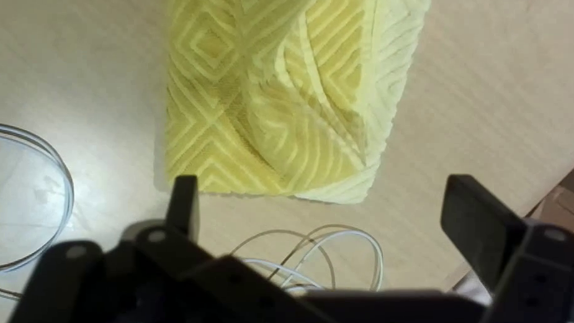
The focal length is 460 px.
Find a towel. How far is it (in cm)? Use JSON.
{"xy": [253, 100], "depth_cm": 34.6}
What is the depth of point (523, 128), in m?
0.42
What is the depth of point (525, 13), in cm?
38.2
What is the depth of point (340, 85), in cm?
35.6
